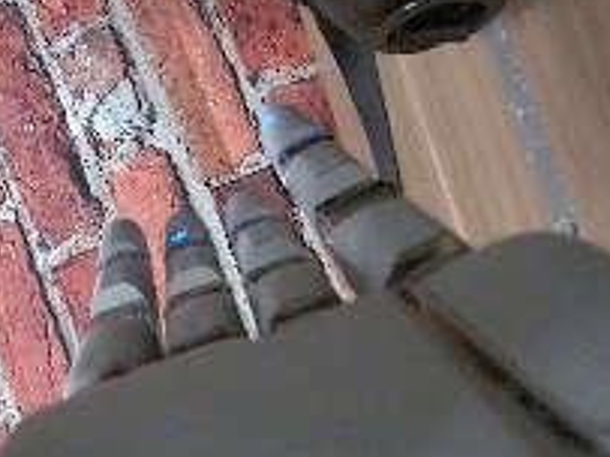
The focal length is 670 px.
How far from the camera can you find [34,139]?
1.681 feet

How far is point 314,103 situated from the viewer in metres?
0.549

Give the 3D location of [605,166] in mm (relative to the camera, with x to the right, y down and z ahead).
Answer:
(89, -19, 249)

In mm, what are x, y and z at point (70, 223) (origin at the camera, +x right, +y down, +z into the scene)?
(-190, -2, 520)

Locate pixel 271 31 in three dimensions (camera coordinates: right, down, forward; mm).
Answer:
(-29, -146, 545)

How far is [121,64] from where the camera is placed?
20.59 inches

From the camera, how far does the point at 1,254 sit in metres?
0.512

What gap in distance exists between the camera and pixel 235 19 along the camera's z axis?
54.0 cm

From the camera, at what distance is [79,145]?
0.519 metres

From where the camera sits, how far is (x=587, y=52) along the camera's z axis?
0.771 ft

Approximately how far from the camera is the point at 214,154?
21.11 inches

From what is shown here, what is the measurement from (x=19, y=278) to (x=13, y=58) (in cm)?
16.9

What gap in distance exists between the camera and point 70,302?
522mm
